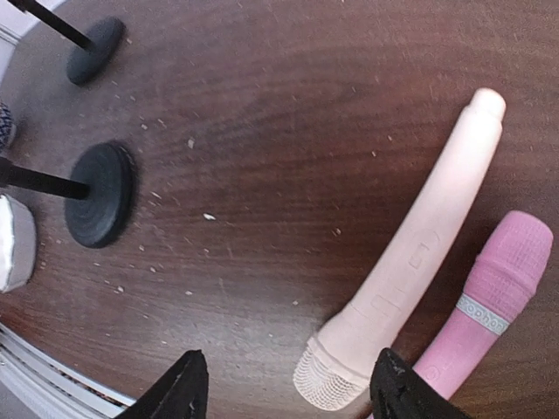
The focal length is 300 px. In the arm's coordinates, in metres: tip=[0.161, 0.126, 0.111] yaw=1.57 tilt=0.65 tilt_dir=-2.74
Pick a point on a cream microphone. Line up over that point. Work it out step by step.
Cream microphone: pixel (336, 364)
Where the gripper would land: (326, 319)
Gap right in the image ≈ 0.009 m
Gap up in the image ≈ -0.022 m
Image right, in the arm's axes = (cos(yaw), sin(yaw)) = (cos(1.57), sin(1.57)) = (0.001, 1.000)
Image up, in the arm's axes = (-sin(yaw), cos(yaw)) = (-1.000, 0.001)
Move = gap right * image right + gap up * image up = 0.009 * (0.001, 1.000) + (-0.022) * (-1.000, 0.001) = (0.022, 0.009) m
Goal = tip + move = (0.161, 0.126) + (0.022, 0.009) = (0.183, 0.135) m
Distance to move = sqrt(0.022^2 + 0.009^2) = 0.024 m
Lined up before moving (within 0.02 m)? 0.024 >= 0.02, so no
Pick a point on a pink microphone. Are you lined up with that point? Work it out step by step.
Pink microphone: pixel (507, 271)
Where the gripper would land: (326, 319)
Gap right in the image ≈ 0.109 m
Gap up in the image ≈ 0.023 m
Image right, in the arm's axes = (cos(yaw), sin(yaw)) = (cos(1.57), sin(1.57)) = (0.001, 1.000)
Image up, in the arm's axes = (-sin(yaw), cos(yaw)) = (-1.000, 0.001)
Move = gap right * image right + gap up * image up = 0.109 * (0.001, 1.000) + 0.023 * (-1.000, 0.001) = (-0.023, 0.109) m
Goal = tip + move = (0.161, 0.126) + (-0.023, 0.109) = (0.138, 0.235) m
Distance to move = sqrt((-0.023)^2 + 0.109^2) = 0.111 m
Lined up (within 0.02 m)? 0.111 >= 0.02, so no
